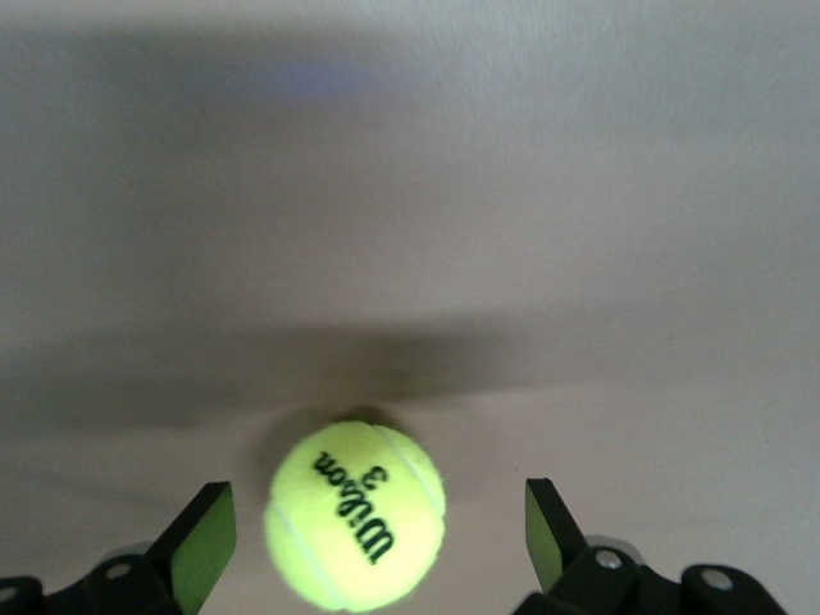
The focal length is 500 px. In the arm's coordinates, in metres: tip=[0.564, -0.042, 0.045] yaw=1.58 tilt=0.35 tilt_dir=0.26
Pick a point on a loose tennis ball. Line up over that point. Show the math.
Loose tennis ball: at (358, 515)
Spot straight below the gripper: (378, 466)
Error right in the picture: about -0.008 m
Error up in the picture: about -0.008 m
Picture right, in the arm's axes = (cos(yaw), sin(yaw)) = (cos(1.58), sin(1.58)) = (-0.009, 1.000)
Picture up, in the arm's axes = (-sin(yaw), cos(yaw)) = (-1.000, -0.009)
Move = error right * picture right + error up * picture up = -0.008 * (-0.009, 1.000) + (-0.008) * (-1.000, -0.009) = (0.008, -0.008) m
Goal = tip + move = (0.564, -0.042) + (0.008, -0.008) = (0.572, -0.050) m
Distance to move = sqrt(0.008^2 + (-0.008)^2) = 0.011 m
Lined up before the move (within 0.02 m)? 0.011 < 0.02, so yes
